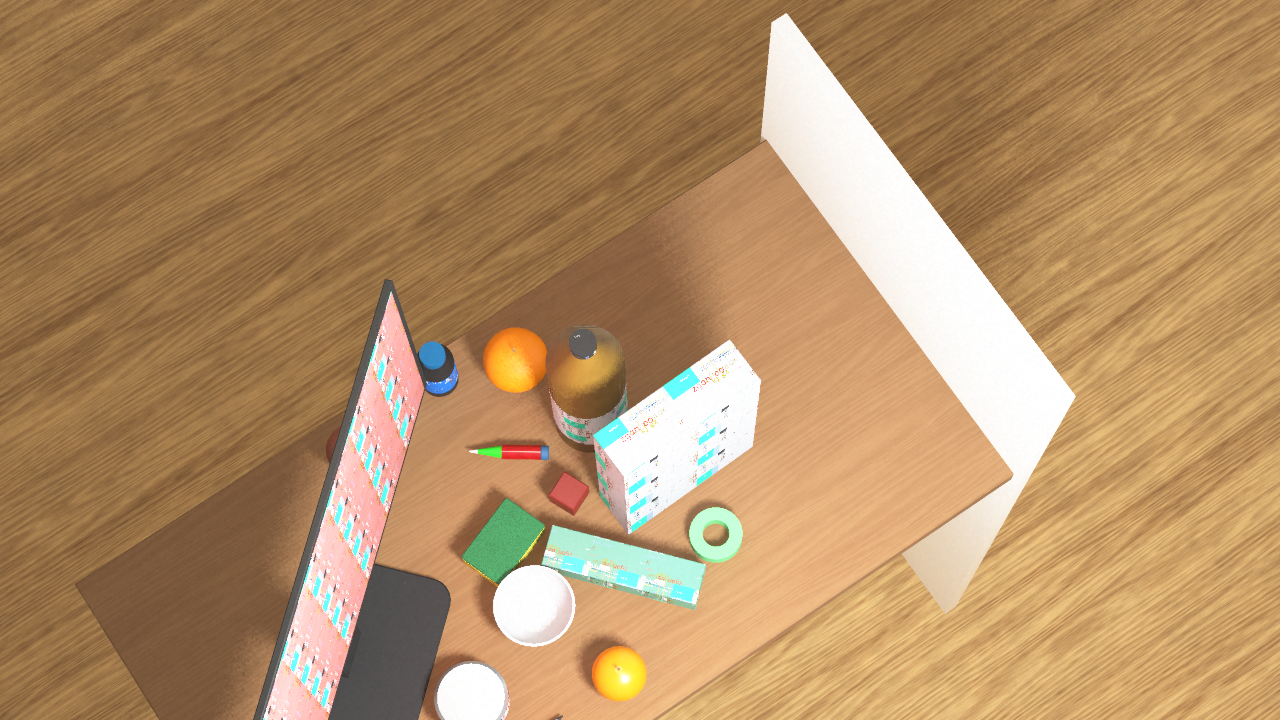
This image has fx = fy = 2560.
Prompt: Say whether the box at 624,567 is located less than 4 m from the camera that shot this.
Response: yes

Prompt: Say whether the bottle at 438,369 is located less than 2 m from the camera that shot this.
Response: no

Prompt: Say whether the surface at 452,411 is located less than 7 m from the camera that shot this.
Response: yes

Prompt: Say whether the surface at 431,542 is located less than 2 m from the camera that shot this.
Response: no

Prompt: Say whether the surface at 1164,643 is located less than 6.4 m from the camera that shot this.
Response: yes

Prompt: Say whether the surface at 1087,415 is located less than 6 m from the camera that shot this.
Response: yes

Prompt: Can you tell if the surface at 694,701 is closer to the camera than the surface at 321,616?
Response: no

